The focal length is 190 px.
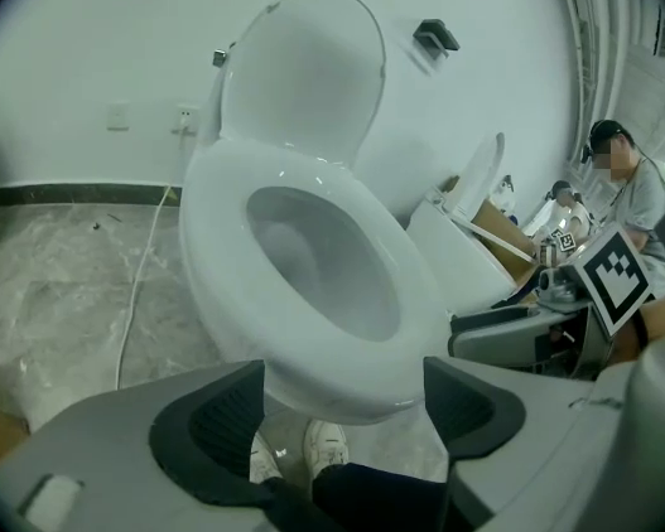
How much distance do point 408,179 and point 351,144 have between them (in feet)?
2.417

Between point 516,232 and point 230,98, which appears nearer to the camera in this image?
point 230,98

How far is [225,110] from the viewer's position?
0.873 feet

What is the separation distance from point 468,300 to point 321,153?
915 millimetres

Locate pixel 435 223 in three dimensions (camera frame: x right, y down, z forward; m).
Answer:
(0.525, -0.215, 0.879)

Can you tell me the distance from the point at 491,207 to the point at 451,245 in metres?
0.501

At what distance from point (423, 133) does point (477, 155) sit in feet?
0.975

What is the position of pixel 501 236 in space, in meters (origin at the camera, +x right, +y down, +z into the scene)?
(0.999, -0.173, 0.889)

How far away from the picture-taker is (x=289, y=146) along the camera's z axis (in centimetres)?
37.6

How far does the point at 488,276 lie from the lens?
727mm

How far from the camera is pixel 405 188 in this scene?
3.483ft

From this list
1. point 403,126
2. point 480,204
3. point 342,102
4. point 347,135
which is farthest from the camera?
point 480,204

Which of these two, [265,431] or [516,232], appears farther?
[516,232]

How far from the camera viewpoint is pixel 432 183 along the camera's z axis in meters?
1.102

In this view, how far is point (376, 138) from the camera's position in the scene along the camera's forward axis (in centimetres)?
75.9

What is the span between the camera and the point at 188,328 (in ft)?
1.372

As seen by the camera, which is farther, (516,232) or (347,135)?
(516,232)

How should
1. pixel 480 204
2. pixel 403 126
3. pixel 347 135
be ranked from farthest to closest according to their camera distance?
pixel 480 204 > pixel 403 126 > pixel 347 135

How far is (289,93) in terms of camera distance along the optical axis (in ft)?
1.000

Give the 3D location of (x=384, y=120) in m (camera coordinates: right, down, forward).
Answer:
(0.223, -0.646, 0.699)

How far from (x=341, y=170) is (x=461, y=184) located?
0.701 meters

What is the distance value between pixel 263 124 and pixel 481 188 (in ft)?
4.035

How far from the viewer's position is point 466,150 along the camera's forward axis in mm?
969
